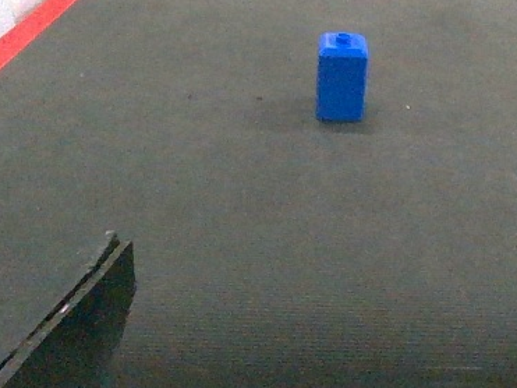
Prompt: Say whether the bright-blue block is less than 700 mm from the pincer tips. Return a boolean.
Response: True

